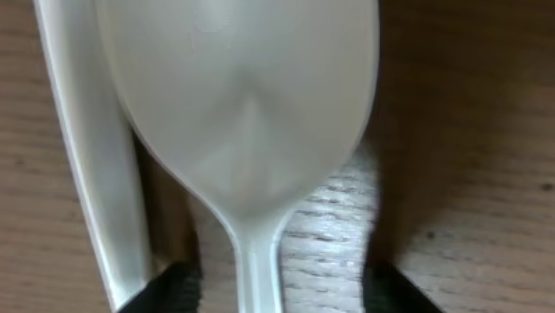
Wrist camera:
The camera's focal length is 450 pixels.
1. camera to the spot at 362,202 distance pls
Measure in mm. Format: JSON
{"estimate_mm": 86}
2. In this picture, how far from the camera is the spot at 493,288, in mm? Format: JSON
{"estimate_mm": 96}
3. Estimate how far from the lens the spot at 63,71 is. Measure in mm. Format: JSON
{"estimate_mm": 73}
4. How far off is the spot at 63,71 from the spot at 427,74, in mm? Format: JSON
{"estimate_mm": 59}
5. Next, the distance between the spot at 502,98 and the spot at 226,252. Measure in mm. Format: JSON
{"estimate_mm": 60}
